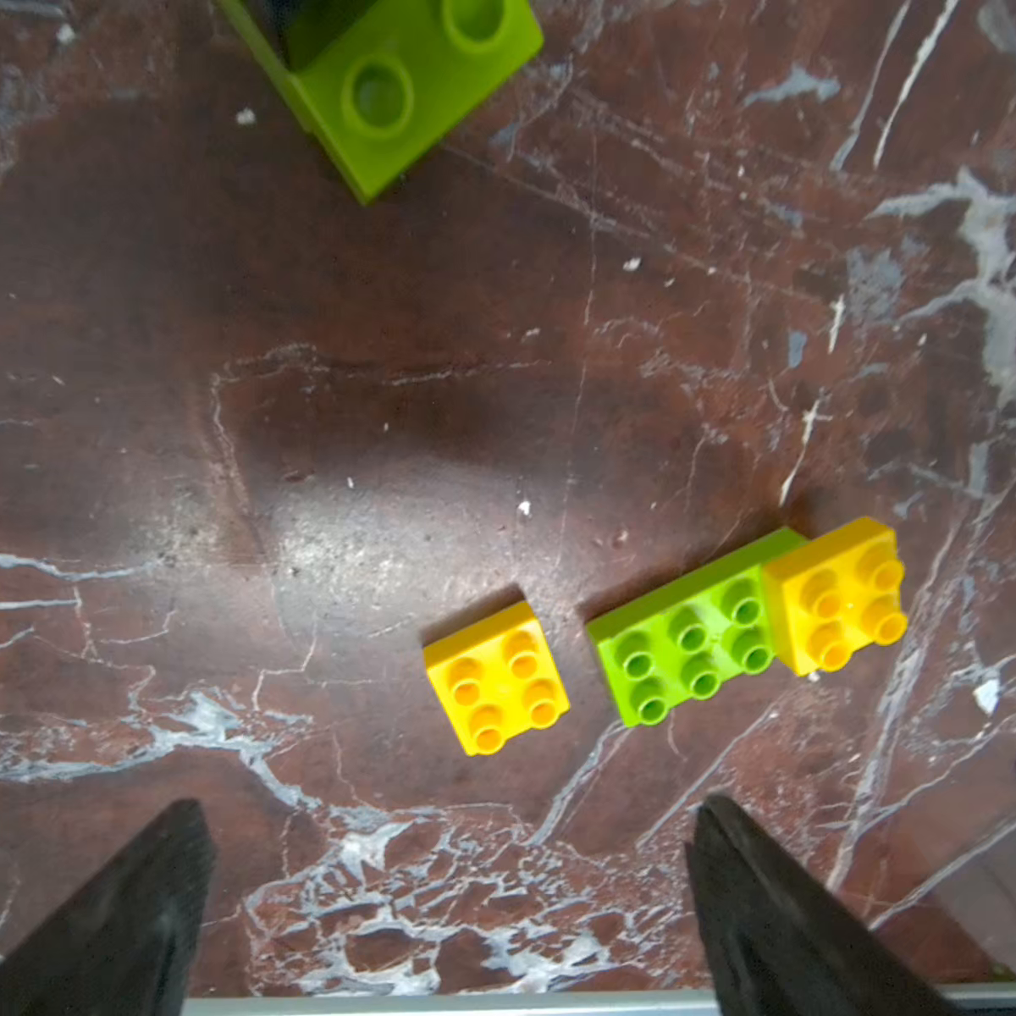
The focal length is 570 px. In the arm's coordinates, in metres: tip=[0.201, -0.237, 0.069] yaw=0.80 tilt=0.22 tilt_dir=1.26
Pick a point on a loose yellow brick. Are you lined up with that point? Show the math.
Loose yellow brick: pixel (496, 682)
Spot straight below the gripper: (406, 622)
Error right in the picture ≈ 0.022 m
Error up in the picture ≈ -0.014 m
Picture right, in the arm's axes = (cos(yaw), sin(yaw)) = (cos(0.80), sin(0.80)) = (0.697, 0.717)
Picture up, in the arm's axes = (-sin(yaw), cos(yaw)) = (-0.717, 0.697)
Move = error right × picture right + error up × picture up = 0.022 × (0.697, 0.717) + (-0.014) × (-0.717, 0.697) = (0.025, 0.006) m
New position = tip + move = (0.201, -0.237) + (0.025, 0.006) = (0.226, -0.231) m
Length of the move = √(0.025² + 0.006²) = 0.026 m
Lined up (within 0.02 m)? 0.026 ≥ 0.02, so no
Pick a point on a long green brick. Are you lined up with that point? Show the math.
Long green brick: pixel (682, 650)
Spot straight below the gripper: (406, 622)
Error right in the picture ≈ 0.073 m
Error up in the picture ≈ -0.007 m
Picture right, in the arm's axes = (cos(yaw), sin(yaw)) = (cos(0.80), sin(0.80)) = (0.697, 0.717)
Picture up, in the arm's axes = (-sin(yaw), cos(yaw)) = (-0.717, 0.697)
Move = error right × picture right + error up × picture up = 0.073 × (0.697, 0.717) + (-0.007) × (-0.717, 0.697) = (0.056, 0.047) m
New position = tip + move = (0.201, -0.237) + (0.056, 0.047) = (0.257, -0.190) m
Length of the move = √(0.056² + 0.047²) = 0.073 m
Lined up (within 0.02 m)? 0.073 ≥ 0.02, so no
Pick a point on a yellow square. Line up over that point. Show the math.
Yellow square: pixel (839, 595)
Spot straight below the gripper: (406, 622)
Error right in the picture ≈ 0.110 m
Error up in the picture ≈ 0.008 m
Picture right, in the arm's axes = (cos(yaw), sin(yaw)) = (cos(0.80), sin(0.80)) = (0.697, 0.717)
Picture up, in the arm's axes = (-sin(yaw), cos(yaw)) = (-0.717, 0.697)
Move = error right × picture right + error up × picture up = 0.110 × (0.697, 0.717) + 0.008 × (-0.717, 0.697) = (0.071, 0.084) m
New position = tip + move = (0.201, -0.237) + (0.071, 0.084) = (0.272, -0.153) m
Length of the move = √(0.071² + 0.084²) = 0.110 m
Lined up to begin with (within 0.02 m)? 0.110 ≥ 0.02, so no
